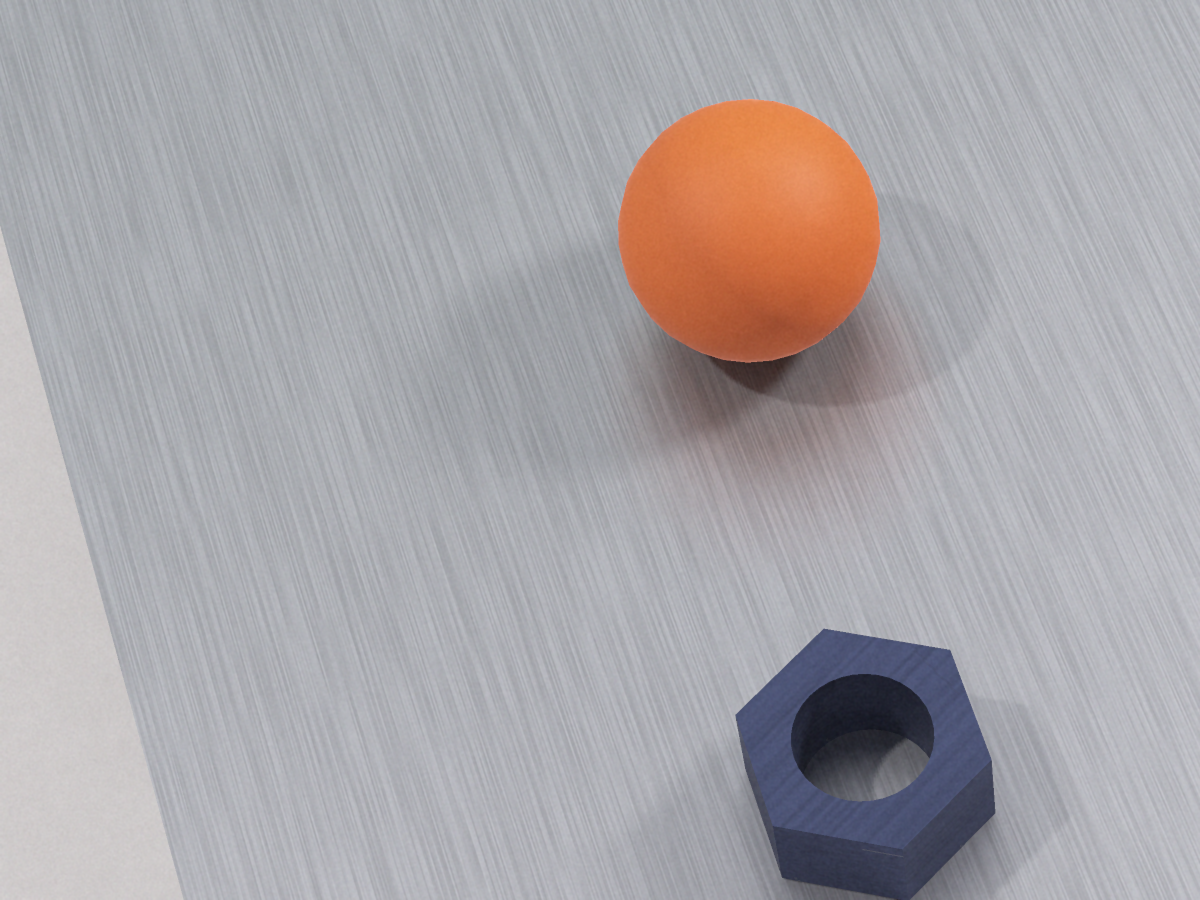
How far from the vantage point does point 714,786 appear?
579 mm

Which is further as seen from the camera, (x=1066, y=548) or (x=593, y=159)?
(x=593, y=159)

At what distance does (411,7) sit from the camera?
66.2 centimetres

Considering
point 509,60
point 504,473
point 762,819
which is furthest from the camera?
point 509,60

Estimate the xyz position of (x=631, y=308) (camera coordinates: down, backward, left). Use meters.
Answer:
(-0.022, -0.625, -0.005)

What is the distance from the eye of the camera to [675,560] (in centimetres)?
60.0

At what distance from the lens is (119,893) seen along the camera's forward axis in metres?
0.819

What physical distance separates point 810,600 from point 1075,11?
11.6cm

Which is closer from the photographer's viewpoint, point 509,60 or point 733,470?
point 733,470

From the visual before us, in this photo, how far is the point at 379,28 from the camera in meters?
0.660

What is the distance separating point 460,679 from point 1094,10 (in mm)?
155

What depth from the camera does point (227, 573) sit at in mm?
608

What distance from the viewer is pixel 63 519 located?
0.869 metres

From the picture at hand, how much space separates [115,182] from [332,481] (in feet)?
0.233

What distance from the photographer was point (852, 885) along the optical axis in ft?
1.855

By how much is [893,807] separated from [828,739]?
0.027 meters

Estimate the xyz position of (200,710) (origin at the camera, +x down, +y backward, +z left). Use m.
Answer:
(0.039, -0.596, 0.060)
